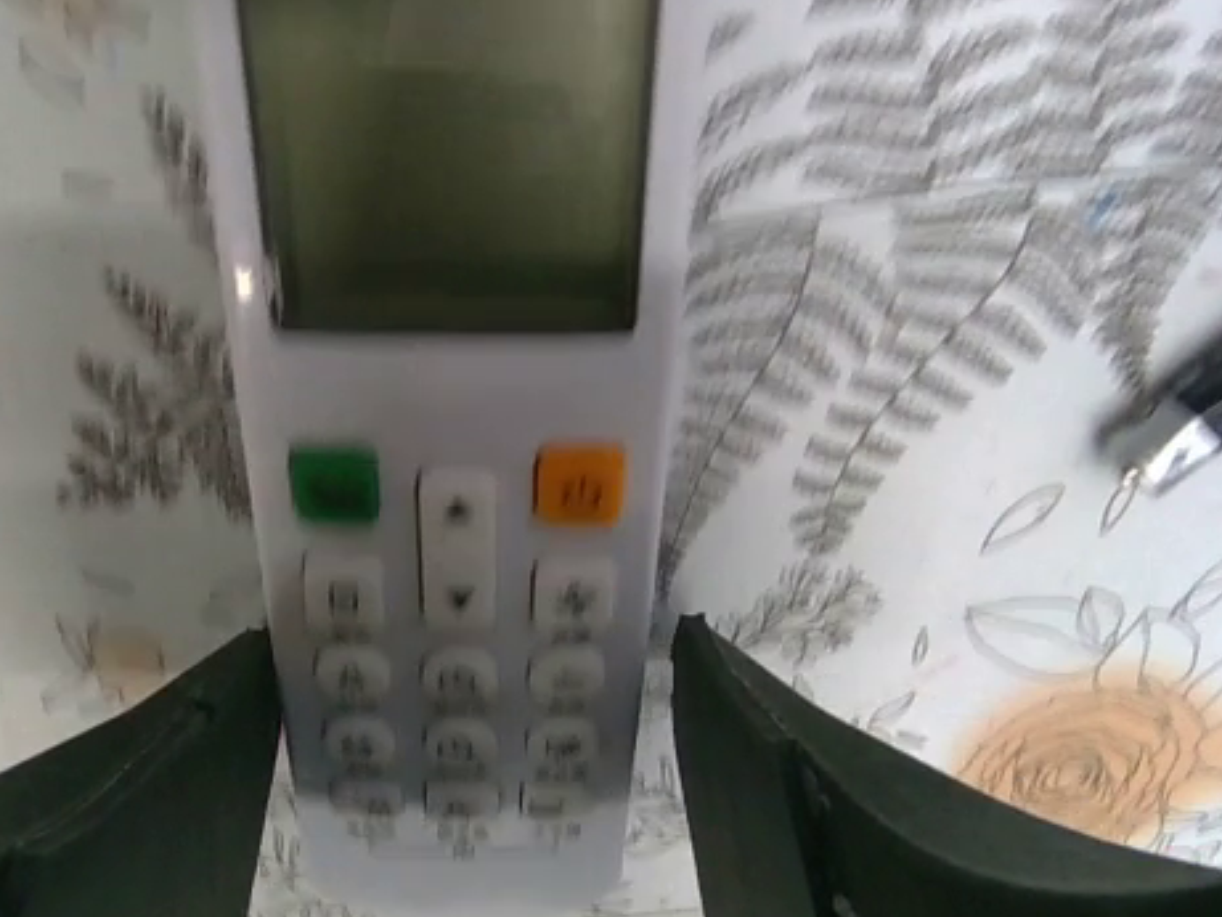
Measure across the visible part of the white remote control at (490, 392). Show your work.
Real size ≈ 4.8 cm
Edges: (237, 392), (674, 392)
Apparent size = 674 − 237 = 437 px
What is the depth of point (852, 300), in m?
0.125
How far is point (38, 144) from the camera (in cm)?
11.2
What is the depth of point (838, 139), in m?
0.115
